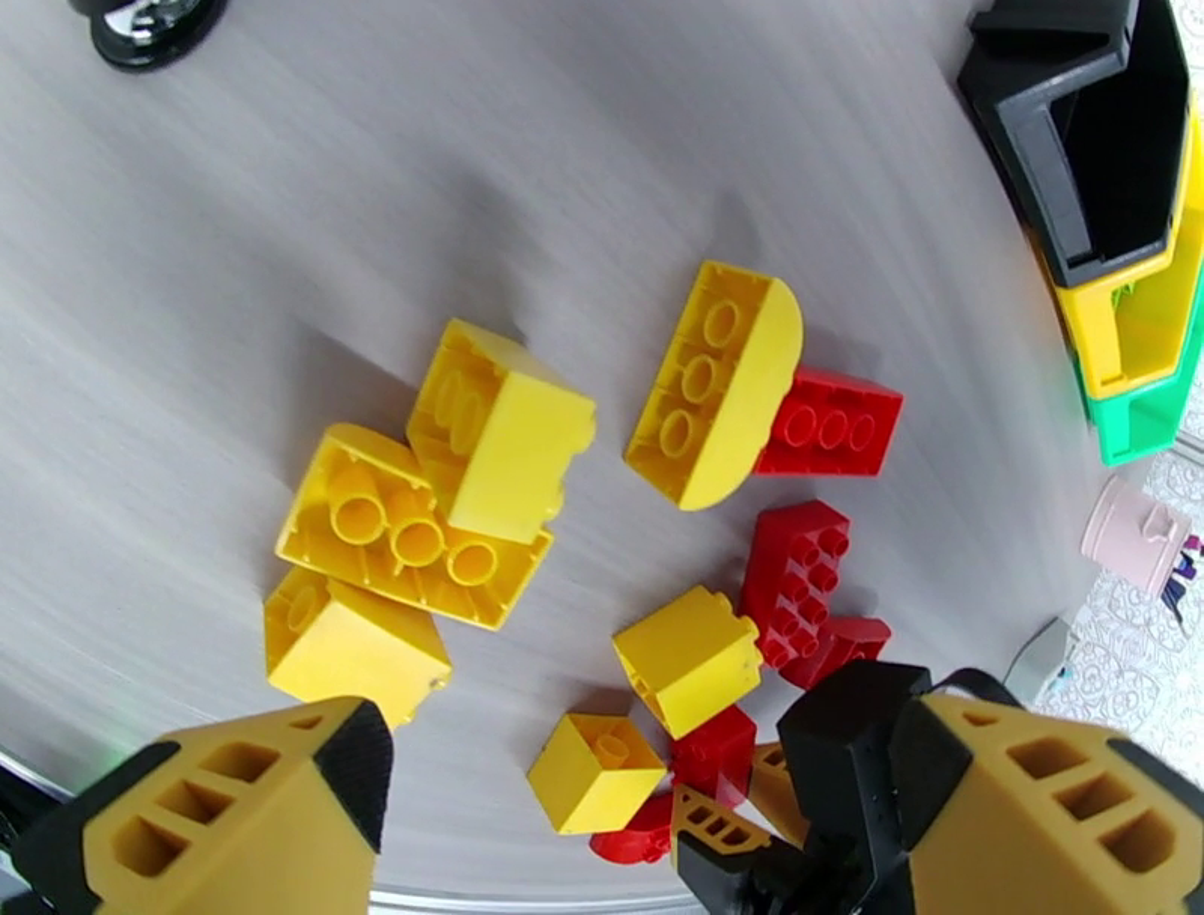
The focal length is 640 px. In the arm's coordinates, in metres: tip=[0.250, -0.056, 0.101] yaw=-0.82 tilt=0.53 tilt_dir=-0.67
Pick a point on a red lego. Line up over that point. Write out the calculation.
Red lego: at (834, 426)
Spot straight below the gripper: (477, 541)
Gap right in the image: about 0.119 m
Gap up in the image: about 0.007 m
Image right, in the arm's axes = (cos(yaw), sin(yaw)) = (cos(-0.82), sin(-0.82)) = (0.682, -0.731)
Image up, in the arm's axes = (-sin(yaw), cos(yaw)) = (0.731, 0.682)
Move = gap right * image right + gap up * image up = 0.119 * (0.682, -0.731) + 0.007 * (0.731, 0.682) = (0.086, -0.082) m
Target = tip + move = (0.250, -0.056) + (0.086, -0.082) = (0.336, -0.138) m
Distance to move = sqrt(0.086^2 + (-0.082)^2) = 0.119 m
Lined up already (within 0.02 m)? 0.119 >= 0.02, so no
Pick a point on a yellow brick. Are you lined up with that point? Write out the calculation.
Yellow brick: at (595, 769)
Spot straight below the gripper: (477, 541)
Gap right in the image: about 0.027 m
Gap up in the image: about -0.102 m
Image right, in the arm's axes = (cos(yaw), sin(yaw)) = (cos(-0.82), sin(-0.82)) = (0.682, -0.731)
Image up, in the arm's axes = (-sin(yaw), cos(yaw)) = (0.731, 0.682)
Move = gap right * image right + gap up * image up = 0.027 * (0.682, -0.731) + (-0.102) * (0.731, 0.682) = (-0.056, -0.089) m
Target = tip + move = (0.250, -0.056) + (-0.056, -0.089) = (0.194, -0.145) m
Distance to move = sqrt((-0.056)^2 + (-0.089)^2) = 0.105 m
Lined up (within 0.02 m)? 0.105 >= 0.02, so no
